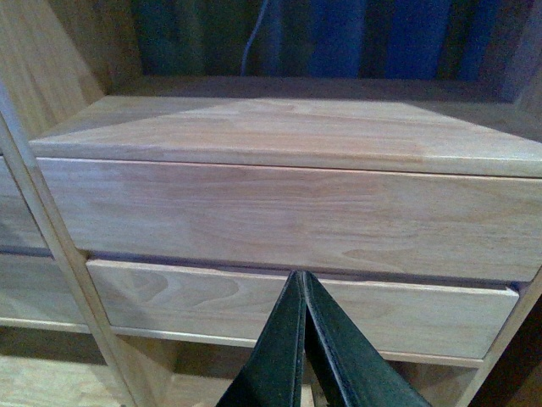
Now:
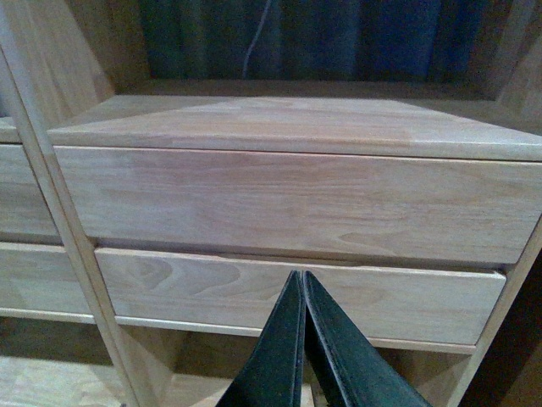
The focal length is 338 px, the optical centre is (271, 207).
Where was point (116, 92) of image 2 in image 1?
[105, 93]
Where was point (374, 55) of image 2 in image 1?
[381, 50]
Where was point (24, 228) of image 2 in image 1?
[11, 240]
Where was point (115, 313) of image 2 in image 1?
[110, 323]
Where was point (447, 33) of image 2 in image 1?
[459, 26]
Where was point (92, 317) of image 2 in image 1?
[87, 327]
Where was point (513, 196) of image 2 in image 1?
[532, 214]
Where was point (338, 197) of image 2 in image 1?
[343, 213]
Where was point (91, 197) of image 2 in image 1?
[79, 210]
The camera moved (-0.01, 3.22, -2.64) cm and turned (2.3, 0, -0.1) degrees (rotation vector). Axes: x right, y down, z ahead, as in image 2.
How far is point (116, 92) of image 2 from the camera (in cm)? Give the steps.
Same point in image 1: (105, 93)
Lens distortion: small
Corrected for the turn = (105, 93) rotated by (-2.3, 0, 0.1) degrees = (107, 108)
Parallax in y = 108 - 92 = 16 px
Pixels from centre = 108 - 207 = -99 px
Depth = (focal length · move down - pixels from centre · move ahead) / parallax = (338 · 3.22 - (-99) · (-2.64)) / 16 = (1088.36 - 261.36) / 16 = 827 / 16 = 51.7 cm
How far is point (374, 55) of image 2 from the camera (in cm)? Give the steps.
Same point in image 1: (381, 50)
Lens distortion: small
Corrected for the turn = (381, 50) rotated by (-2.3, 0, 0.1) degrees = (379, 66)
Parallax in y = 66 - 55 = 11 px
Pixels from centre = 66 - 207 = -141 px
Depth = (focal length · move down - pixels from centre · move ahead) / parallax = (338 · 3.22 - (-141) · (-2.64)) / 11 = (1088.36 - 372.24) / 11 = 716.12 / 11 = 65.1 cm
